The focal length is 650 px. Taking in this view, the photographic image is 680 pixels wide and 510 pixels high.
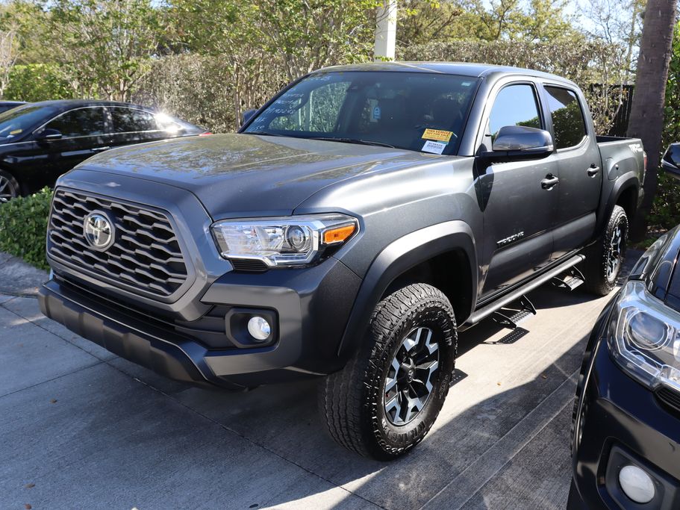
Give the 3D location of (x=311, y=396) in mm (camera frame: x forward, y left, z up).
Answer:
(3761, 164, -818)

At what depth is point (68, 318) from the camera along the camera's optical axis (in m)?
3.03

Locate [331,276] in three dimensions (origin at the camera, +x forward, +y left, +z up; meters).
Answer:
(2.54, 0.03, -0.08)

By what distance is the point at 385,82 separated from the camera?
13.2ft

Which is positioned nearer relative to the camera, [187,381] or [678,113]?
[187,381]

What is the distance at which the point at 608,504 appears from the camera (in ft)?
6.16

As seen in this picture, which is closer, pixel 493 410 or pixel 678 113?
pixel 493 410

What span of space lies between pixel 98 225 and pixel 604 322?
211cm

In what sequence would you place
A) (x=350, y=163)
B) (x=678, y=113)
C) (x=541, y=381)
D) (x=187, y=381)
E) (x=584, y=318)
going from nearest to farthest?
1. (x=187, y=381)
2. (x=350, y=163)
3. (x=541, y=381)
4. (x=584, y=318)
5. (x=678, y=113)

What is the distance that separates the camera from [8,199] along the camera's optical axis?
7.96 metres

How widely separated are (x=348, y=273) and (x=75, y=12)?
1052 centimetres

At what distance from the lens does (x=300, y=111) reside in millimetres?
4190

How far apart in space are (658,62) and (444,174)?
4937 mm

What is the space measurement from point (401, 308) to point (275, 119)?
1935 millimetres

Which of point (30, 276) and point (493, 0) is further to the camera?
point (493, 0)

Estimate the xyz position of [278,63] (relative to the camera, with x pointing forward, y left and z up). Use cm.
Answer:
(1063, 101, 314)

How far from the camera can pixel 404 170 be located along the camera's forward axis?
3.03 metres

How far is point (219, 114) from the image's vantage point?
45.6ft

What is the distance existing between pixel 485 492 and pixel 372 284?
3.57 feet

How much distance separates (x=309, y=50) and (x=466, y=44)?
3.73 meters

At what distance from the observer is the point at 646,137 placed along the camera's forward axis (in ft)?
23.2

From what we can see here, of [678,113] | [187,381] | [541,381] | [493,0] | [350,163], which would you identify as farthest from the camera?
[493,0]

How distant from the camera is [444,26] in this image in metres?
24.2
